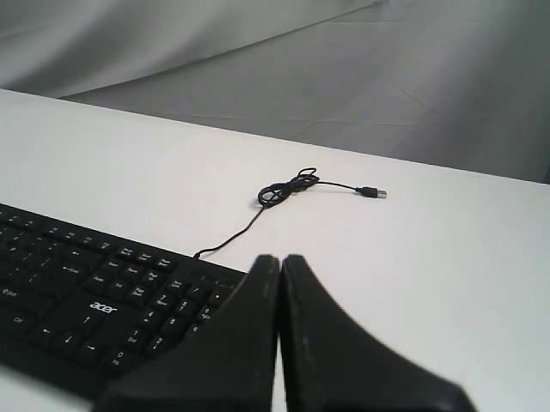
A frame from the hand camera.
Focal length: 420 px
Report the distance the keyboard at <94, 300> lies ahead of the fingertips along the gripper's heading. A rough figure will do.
182 mm
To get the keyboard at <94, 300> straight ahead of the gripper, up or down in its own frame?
down
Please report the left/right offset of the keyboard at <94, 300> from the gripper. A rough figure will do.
left 139 mm
